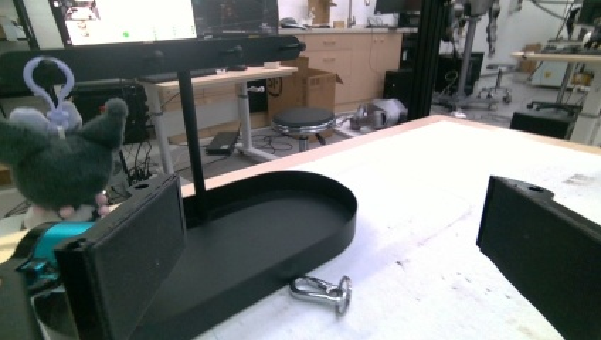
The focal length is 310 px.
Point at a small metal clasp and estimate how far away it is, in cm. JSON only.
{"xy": [322, 291], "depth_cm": 25.9}
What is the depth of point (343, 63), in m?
3.224
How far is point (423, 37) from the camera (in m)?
1.450
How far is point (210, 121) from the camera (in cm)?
211.7
